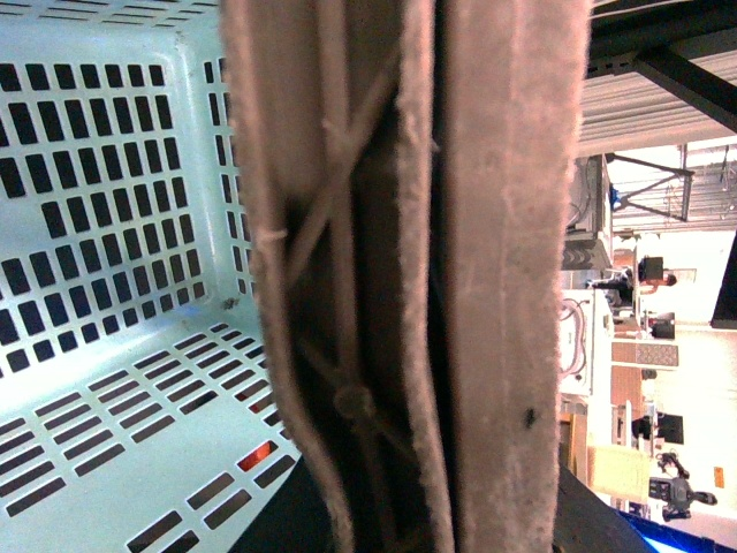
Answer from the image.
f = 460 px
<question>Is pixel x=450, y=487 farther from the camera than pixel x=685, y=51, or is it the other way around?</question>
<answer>pixel x=685, y=51</answer>
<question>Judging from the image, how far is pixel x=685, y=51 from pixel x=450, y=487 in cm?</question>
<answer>74.1</answer>
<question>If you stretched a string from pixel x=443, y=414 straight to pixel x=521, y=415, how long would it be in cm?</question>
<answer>0.9</answer>
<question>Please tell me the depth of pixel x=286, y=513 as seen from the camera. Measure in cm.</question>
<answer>5.9</answer>
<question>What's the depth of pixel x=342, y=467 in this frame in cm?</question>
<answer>5.8</answer>
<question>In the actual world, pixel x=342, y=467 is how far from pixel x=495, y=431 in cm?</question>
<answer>2.0</answer>
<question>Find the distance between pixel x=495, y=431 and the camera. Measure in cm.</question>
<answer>5.5</answer>
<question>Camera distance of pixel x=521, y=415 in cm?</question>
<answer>5.5</answer>
